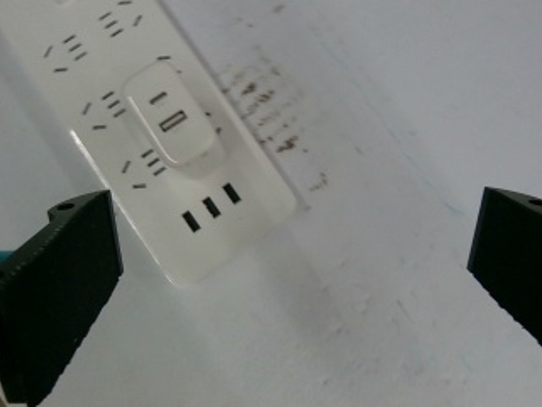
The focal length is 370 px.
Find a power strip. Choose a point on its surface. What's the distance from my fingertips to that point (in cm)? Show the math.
Where the fingertips would meet: pixel (286, 224), depth ≈ 11.2 cm
Power strip: pixel (204, 195), depth ≈ 21.0 cm
Forward = object depth - fingertip depth = 21.0 - 11.2 = 9.8 cm
Right of the fingertips ≈ -3.9 cm
Down from the fingertips ≈ -1.1 cm
Distance = √(forward² + right² + down²) = √(9.8² + (-3.9)² + (-1.1)²) = 10.6 cm
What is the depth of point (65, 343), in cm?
7.3
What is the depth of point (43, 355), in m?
0.07
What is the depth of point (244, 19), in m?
0.25
